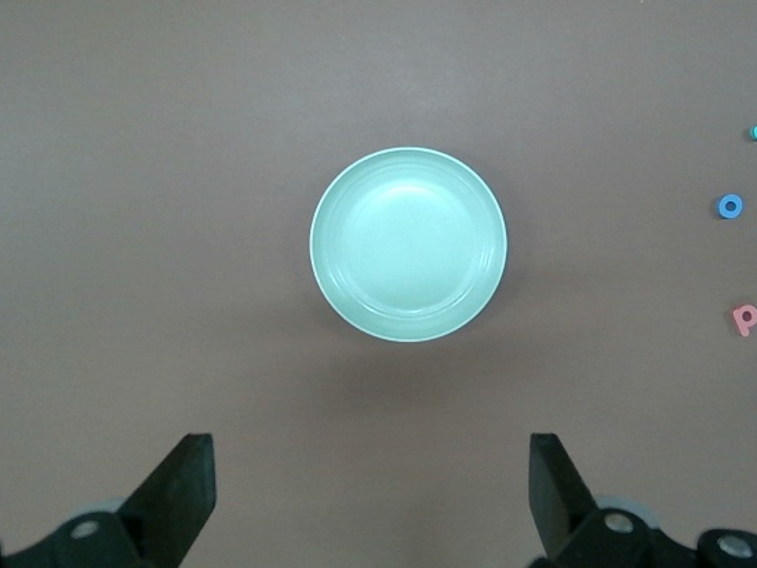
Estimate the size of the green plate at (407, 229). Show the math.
Physical size ~ 19.6 cm
Opposite edges: (310, 244), (506, 244)
Size in pixels = 506 - 310 = 196 px
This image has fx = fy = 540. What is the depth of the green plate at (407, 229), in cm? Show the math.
Depth = focal length * physical size / size in pixels = 540 * 19.6 / 196 = 54.0 cm
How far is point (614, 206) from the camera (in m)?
0.56
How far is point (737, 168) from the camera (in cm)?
55.2
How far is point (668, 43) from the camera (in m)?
0.54
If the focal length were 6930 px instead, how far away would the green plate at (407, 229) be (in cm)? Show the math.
Depth = focal length * physical size / size in pixels = 6930 * 19.6 / 196 = 693.0 cm
